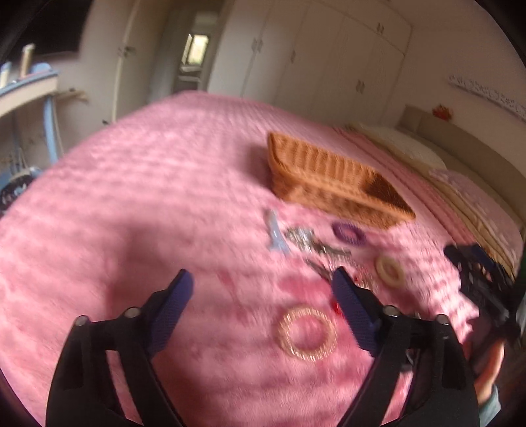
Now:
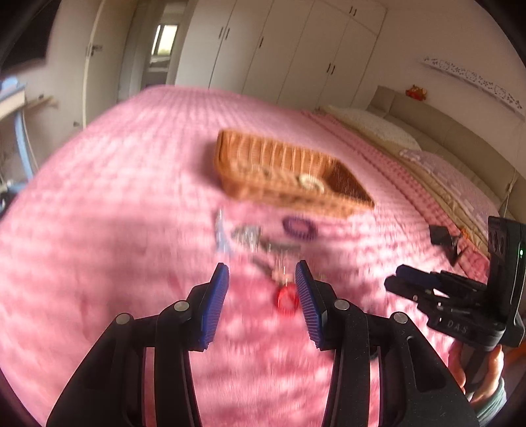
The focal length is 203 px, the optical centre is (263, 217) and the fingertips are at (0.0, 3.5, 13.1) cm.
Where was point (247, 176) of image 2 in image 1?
[302, 176]
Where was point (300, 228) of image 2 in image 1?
[349, 234]
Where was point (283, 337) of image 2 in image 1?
[342, 342]
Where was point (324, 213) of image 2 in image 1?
[368, 222]
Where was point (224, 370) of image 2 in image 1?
[281, 379]
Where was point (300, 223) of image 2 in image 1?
[348, 229]
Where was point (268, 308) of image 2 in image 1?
[327, 312]
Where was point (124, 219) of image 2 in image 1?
[168, 207]
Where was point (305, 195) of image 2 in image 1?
[357, 200]
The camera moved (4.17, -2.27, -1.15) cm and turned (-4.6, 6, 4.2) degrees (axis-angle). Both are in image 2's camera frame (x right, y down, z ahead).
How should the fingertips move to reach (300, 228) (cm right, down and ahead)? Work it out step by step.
Same point in image 1: (349, 234)
Lens distortion: too large to triangulate
Depth: about 30.9 cm
Right of the camera: about 5.8 cm
Down from the camera: about 1.8 cm
From the fingertips = (right, down, depth) - fingertips = (5.8, 1.8, 30.9) - (0.0, 3.5, 13.1) = (5.8, -1.7, 17.8) cm
If I closed now, would that point be between the fingertips? no
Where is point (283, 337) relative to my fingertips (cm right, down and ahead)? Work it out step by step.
Same point in image 1: (342, 342)
Lens distortion: too large to triangulate
Depth: about 17.1 cm
Right of the camera: about 2.0 cm
Down from the camera: about 11.6 cm
From the fingertips = (right, down, depth) - fingertips = (2.0, 11.6, 17.1) - (0.0, 3.5, 13.1) = (2.0, 8.1, 4.0) cm
If I closed now, would that point be between the fingertips? no
